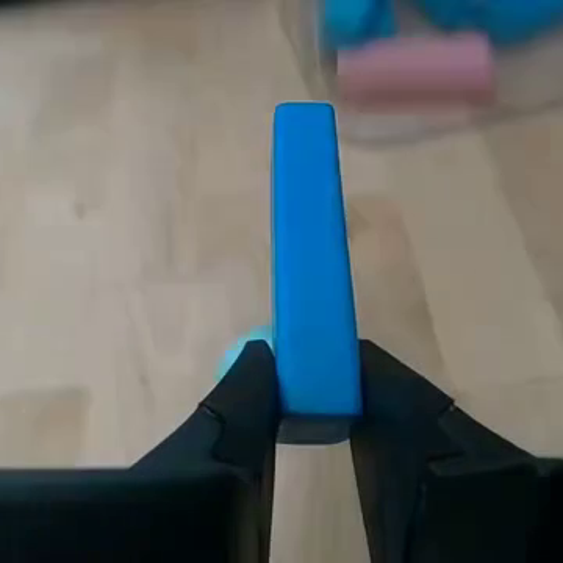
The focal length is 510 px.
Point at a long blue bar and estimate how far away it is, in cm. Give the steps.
Position in the image: (311, 268)
Edges: (272, 276), (350, 270)
Span in pixels = sqrt((350 - 272)^2 + (276 - 270)^2) = 78 px
Actual span: about 1.5 cm
Distance = focal length * actual span / span in pixels = 510 * 1.5 / 78 = 9.8 cm
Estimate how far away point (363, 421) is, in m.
0.08
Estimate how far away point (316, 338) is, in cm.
8.8
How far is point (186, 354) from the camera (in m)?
0.20
